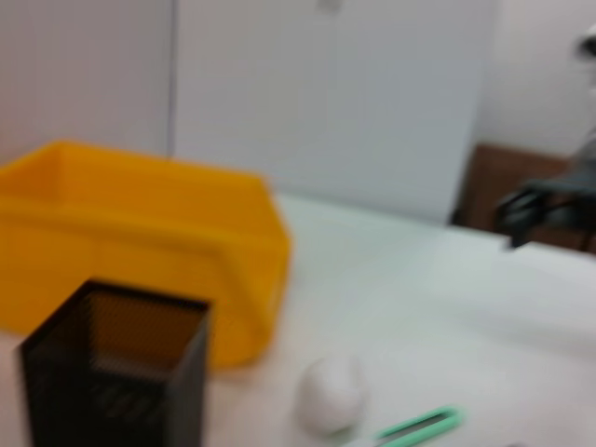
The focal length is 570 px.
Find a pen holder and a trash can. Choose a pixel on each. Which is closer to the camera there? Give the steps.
Pen holder: at (115, 372), depth: about 25.2 cm
Trash can: at (141, 241), depth: about 37.1 cm
Comparison: 25.2 < 37.1
Closer to the camera: pen holder
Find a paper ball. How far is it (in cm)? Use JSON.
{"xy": [331, 396], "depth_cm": 38.5}
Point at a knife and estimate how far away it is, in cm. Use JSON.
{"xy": [420, 426], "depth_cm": 39.9}
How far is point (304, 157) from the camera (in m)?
0.783
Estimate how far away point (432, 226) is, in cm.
77.1
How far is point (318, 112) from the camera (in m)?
0.755
